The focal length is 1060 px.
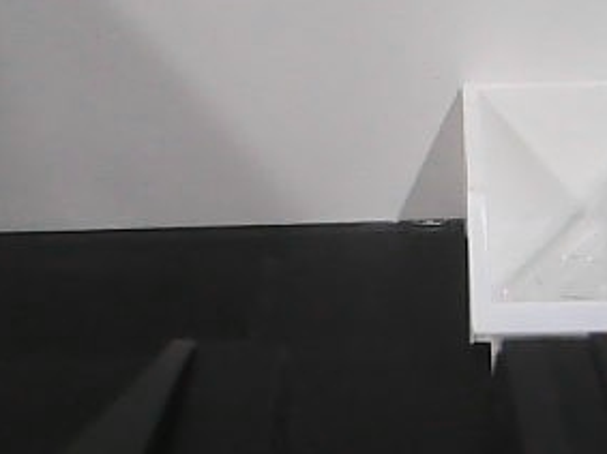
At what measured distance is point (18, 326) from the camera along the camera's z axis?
74.9 cm

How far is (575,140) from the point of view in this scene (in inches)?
30.74

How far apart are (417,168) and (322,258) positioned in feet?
0.33

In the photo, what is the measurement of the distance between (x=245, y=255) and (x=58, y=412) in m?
0.20

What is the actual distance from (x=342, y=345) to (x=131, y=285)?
174mm

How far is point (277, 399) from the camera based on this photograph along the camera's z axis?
10.4cm

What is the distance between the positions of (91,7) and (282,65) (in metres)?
0.14

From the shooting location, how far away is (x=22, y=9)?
2.556ft

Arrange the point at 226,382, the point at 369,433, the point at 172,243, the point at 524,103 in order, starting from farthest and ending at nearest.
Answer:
the point at 172,243 → the point at 524,103 → the point at 369,433 → the point at 226,382

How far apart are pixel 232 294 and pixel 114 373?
0.11m

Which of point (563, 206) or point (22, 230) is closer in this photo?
point (563, 206)

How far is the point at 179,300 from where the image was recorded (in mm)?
763

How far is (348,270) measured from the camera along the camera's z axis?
30.48 inches

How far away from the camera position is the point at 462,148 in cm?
80.1

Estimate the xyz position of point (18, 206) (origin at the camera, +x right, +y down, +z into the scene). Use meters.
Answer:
(-0.221, -0.017, 0.859)

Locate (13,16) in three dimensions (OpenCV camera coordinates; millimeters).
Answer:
(-207, -153, 782)

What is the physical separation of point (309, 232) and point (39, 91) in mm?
228

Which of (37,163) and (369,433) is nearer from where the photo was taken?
(369,433)

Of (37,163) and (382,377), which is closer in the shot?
(382,377)

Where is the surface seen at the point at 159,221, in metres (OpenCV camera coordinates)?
(-0.112, -0.004, 0.855)

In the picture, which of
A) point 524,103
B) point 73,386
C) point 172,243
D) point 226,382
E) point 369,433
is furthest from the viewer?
point 172,243

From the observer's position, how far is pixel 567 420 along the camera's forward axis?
95 millimetres

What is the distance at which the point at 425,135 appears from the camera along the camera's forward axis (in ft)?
2.62
